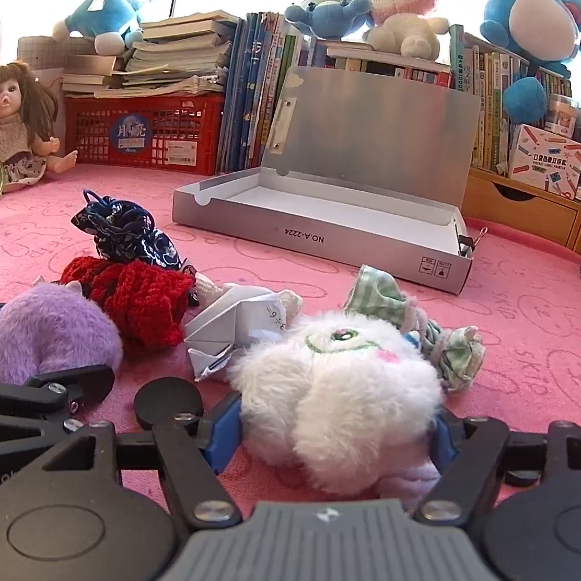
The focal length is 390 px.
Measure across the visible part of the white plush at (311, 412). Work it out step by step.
True span: about 6.6 cm
Endpoints: (244, 442), (427, 362)
Span in pixels = sqrt((427 - 244)^2 + (442 - 362)^2) = 200 px
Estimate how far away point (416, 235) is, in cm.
45.2
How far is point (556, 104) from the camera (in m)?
0.490
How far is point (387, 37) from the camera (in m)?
0.541
